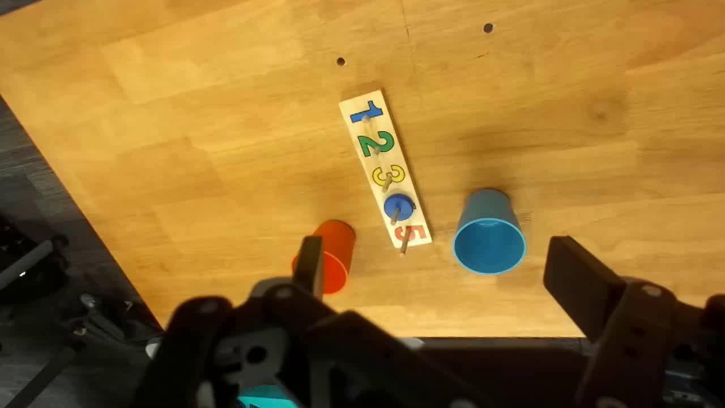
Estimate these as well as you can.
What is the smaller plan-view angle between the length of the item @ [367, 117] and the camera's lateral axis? 71 degrees
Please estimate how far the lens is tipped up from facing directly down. 35 degrees
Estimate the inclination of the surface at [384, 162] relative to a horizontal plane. 1 degree
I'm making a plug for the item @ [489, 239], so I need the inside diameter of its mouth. 73 millimeters
